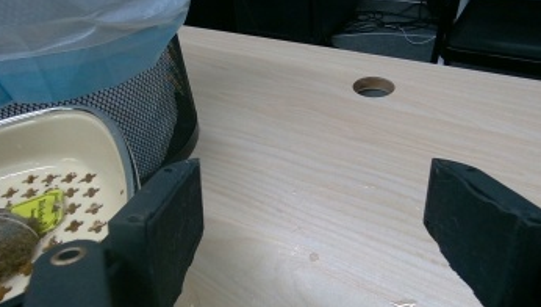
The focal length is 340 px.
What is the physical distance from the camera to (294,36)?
5.917 ft

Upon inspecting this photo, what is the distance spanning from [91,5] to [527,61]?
103.0cm

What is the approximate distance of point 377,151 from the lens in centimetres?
32.4

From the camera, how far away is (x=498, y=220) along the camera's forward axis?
0.068 metres

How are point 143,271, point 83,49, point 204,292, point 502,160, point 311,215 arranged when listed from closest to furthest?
point 143,271 < point 83,49 < point 204,292 < point 311,215 < point 502,160

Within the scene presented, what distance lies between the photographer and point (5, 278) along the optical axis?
0.136 m

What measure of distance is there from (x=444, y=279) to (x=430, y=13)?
221.7 cm

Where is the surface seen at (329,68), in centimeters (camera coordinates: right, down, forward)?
(8.0, -11.6, 46.0)

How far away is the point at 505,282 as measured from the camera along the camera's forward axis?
0.066 metres

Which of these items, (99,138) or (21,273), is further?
(99,138)

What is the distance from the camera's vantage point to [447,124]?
34.1 cm

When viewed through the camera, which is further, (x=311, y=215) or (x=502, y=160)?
(x=502, y=160)

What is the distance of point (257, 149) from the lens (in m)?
0.346

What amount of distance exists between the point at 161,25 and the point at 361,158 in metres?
0.203

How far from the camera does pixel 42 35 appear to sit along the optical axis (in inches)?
7.64

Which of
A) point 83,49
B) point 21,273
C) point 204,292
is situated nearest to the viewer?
point 21,273

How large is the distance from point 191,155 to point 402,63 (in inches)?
11.92

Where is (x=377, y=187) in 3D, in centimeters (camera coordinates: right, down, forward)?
(9.2, 2.9, 28.8)

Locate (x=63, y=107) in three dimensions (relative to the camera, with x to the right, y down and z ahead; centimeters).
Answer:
(-11.1, -2.5, 18.7)

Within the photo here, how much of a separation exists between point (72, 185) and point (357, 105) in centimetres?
29.8

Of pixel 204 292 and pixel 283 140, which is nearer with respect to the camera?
pixel 204 292

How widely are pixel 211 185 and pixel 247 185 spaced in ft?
0.111

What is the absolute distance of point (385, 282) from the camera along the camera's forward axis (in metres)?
0.223
